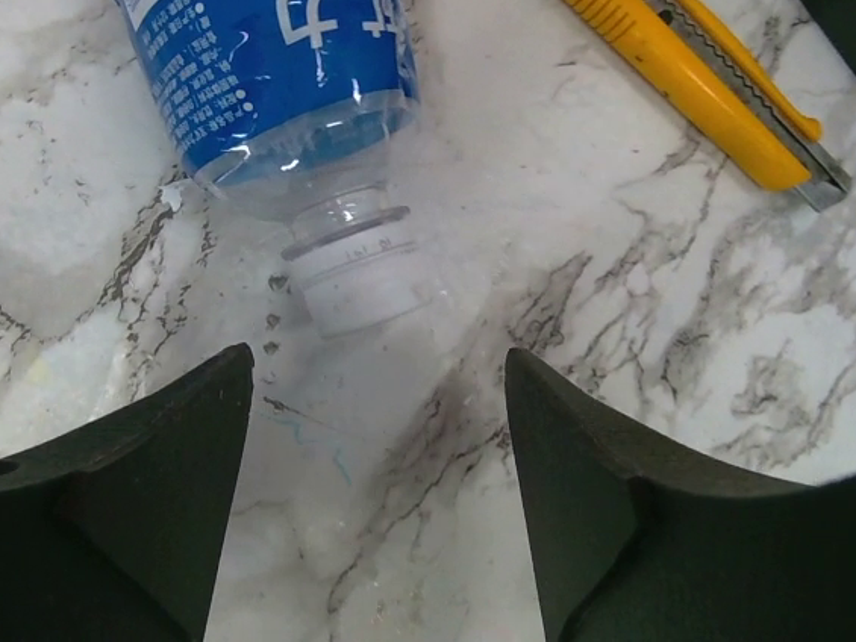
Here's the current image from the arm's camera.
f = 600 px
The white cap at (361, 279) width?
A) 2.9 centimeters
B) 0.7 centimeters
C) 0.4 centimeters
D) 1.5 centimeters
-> A
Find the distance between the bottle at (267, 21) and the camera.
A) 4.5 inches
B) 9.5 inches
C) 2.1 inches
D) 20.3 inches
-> A
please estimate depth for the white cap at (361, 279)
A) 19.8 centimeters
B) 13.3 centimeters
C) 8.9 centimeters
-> B
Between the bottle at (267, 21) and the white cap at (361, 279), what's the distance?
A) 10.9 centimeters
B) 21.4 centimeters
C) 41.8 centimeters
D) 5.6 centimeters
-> D
